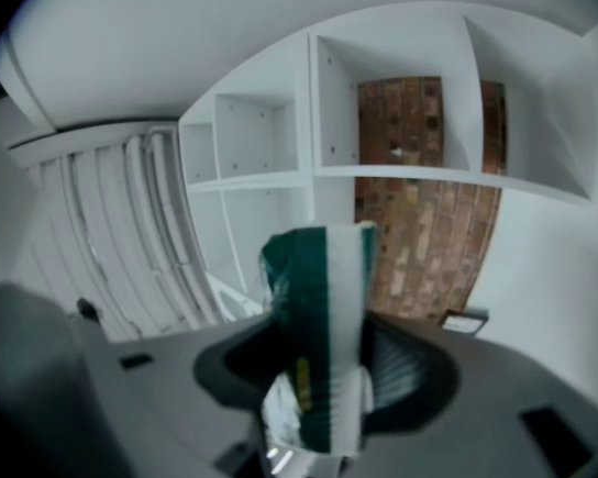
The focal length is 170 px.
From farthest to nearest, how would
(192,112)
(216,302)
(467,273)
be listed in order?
(216,302) → (192,112) → (467,273)

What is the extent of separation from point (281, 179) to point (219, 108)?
34.0 cm

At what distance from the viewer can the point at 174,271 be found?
4.091 ft

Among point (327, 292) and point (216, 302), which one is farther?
point (216, 302)

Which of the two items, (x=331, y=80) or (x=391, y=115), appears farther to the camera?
(x=391, y=115)

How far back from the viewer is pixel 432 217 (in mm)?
420

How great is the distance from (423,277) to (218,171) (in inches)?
30.58

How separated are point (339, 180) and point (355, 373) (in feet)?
1.25

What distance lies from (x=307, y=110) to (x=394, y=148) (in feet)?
1.11

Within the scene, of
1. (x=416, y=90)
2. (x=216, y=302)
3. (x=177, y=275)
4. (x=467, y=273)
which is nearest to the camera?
(x=416, y=90)

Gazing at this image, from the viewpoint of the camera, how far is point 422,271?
19.41 inches

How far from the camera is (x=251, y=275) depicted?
2.052 ft

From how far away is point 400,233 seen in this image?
50.0 centimetres

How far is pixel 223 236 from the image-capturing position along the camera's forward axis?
841 millimetres

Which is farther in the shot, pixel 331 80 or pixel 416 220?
pixel 416 220

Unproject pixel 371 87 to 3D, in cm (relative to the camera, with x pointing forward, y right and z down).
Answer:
(38.3, 21.5, -49.1)

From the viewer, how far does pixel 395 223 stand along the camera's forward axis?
0.50 m

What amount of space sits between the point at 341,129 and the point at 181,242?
55.16 inches

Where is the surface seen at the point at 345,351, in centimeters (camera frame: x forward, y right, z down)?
(8.5, 2.6, 6.7)

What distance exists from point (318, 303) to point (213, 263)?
869mm

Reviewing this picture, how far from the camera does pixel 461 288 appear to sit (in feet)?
1.37

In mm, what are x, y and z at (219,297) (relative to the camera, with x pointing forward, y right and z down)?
(833, -428, 308)

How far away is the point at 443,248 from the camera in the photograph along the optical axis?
0.43 metres
